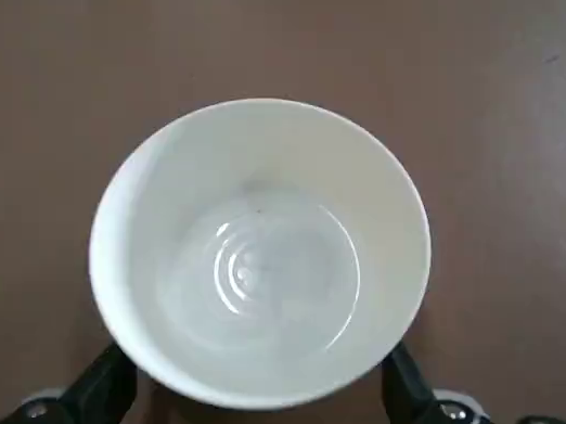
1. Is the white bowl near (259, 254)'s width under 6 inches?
yes
